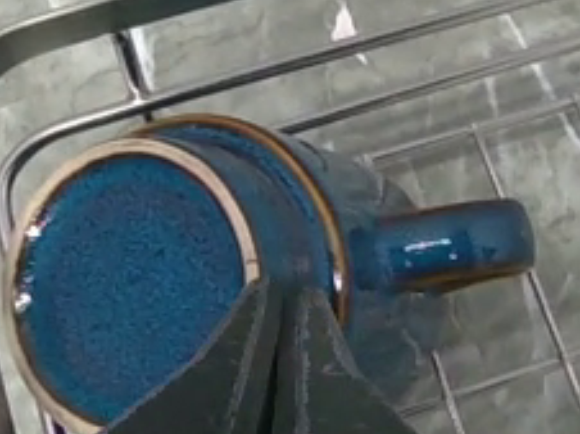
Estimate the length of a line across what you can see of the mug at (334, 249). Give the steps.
Actual size ~ 9.7 cm
Edges: (6, 291), (530, 225)
Size in pixels = sqrt((530 - 6)**2 + (291 - 225)**2) = 528 px
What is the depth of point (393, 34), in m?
0.284
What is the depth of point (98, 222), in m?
0.166
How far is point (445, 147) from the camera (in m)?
0.285
